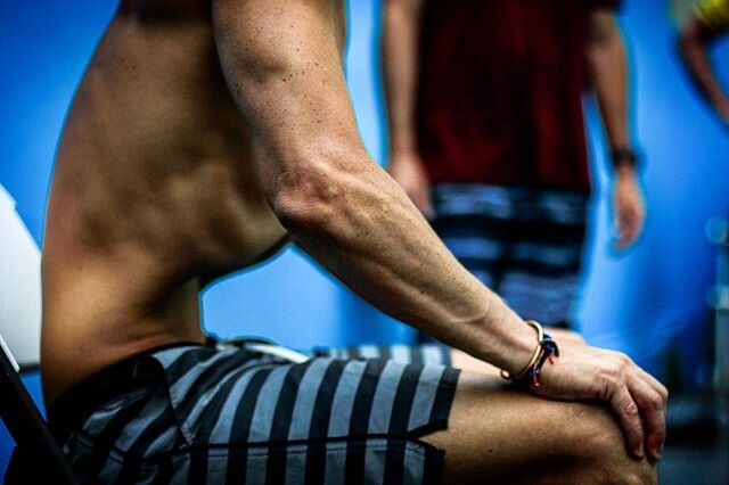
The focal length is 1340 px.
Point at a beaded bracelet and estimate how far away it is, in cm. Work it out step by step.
Pixel: (537, 359)
Endpoints: (522, 381), (548, 335)
Size in pixels = √((548 - 522)² + (381 - 335)²) = 53 px
True size ≈ 5.2 cm
Distance from the camera = focal length × true size / size in pixels = 1340 × 5.2 / 53 = 131.5 cm
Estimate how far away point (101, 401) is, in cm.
133.6
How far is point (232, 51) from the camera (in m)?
1.241
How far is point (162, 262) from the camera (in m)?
1.359
